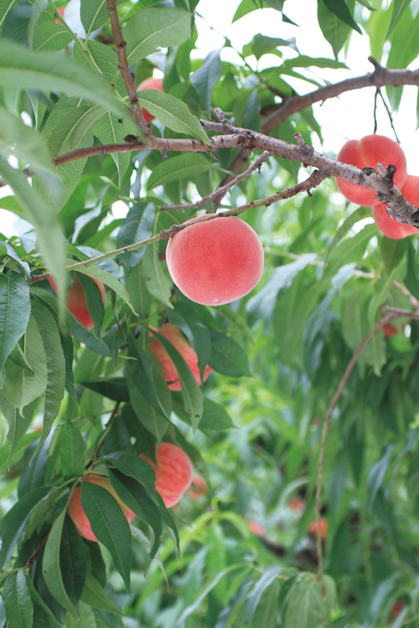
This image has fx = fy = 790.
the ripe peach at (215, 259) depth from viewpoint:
26.4 in
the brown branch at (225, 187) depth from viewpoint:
27.2 in
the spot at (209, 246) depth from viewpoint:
26.4 in
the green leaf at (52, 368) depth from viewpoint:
26.2 in
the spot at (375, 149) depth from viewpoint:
31.2 in
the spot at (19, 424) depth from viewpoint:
25.9 in
